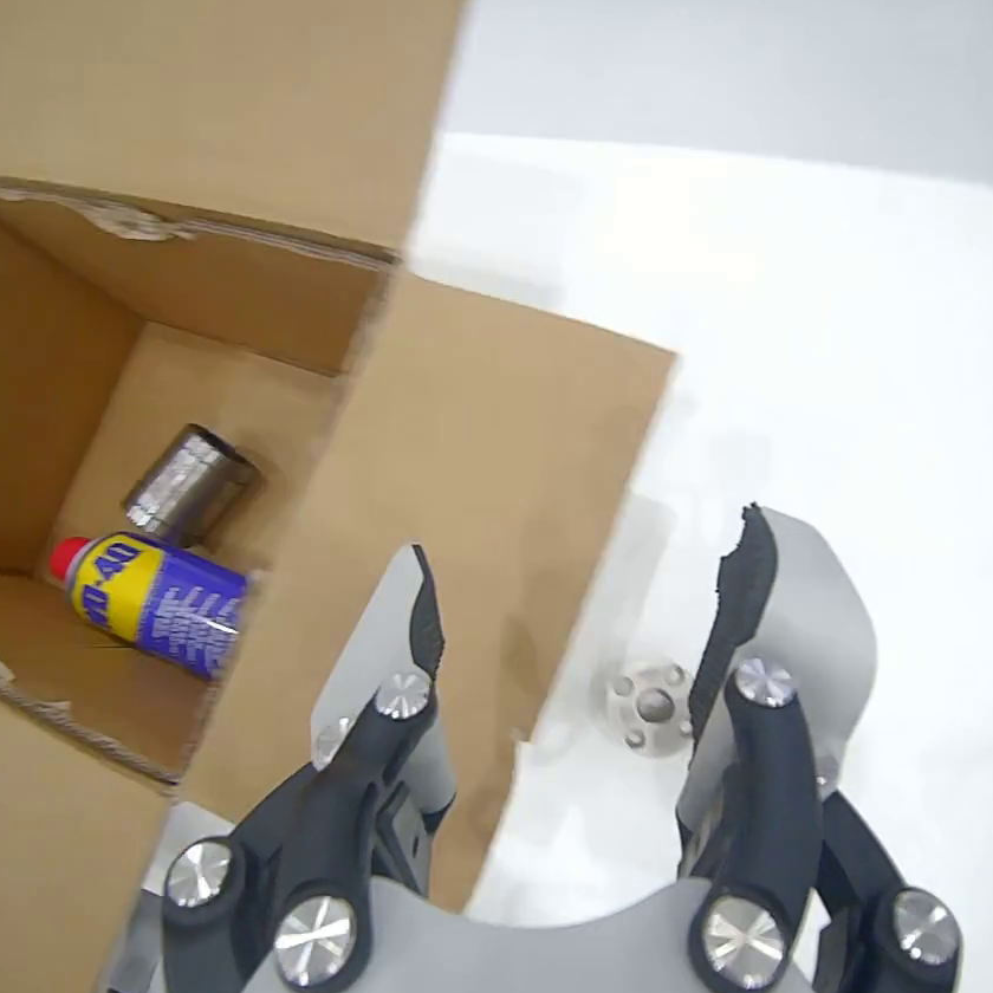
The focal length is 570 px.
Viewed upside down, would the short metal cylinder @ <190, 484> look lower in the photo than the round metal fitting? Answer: yes
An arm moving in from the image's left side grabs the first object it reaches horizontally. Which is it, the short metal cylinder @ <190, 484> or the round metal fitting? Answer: the short metal cylinder
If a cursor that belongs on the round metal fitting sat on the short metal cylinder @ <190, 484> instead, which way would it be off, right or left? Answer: left
